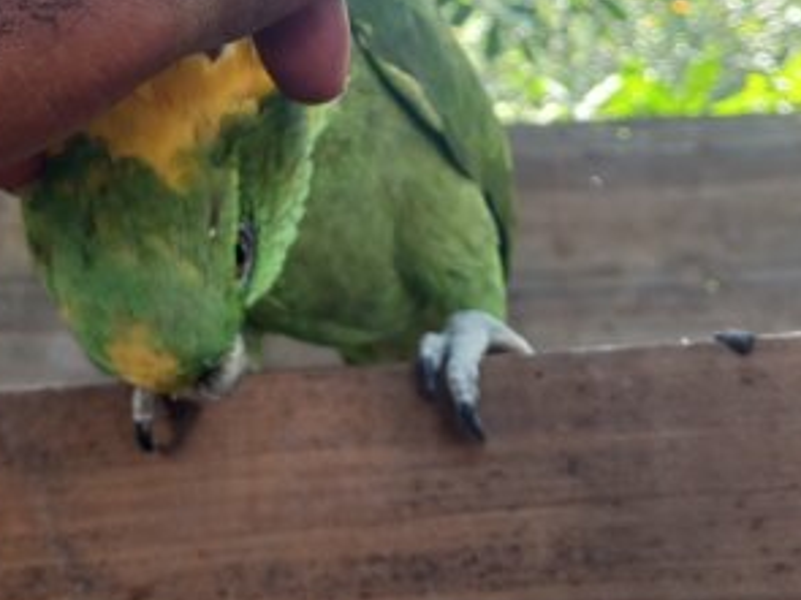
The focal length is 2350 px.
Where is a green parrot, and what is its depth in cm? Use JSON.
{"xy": [289, 215], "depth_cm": 57.8}
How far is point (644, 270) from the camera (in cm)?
68.1
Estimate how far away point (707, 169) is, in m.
0.692
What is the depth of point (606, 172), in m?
0.704
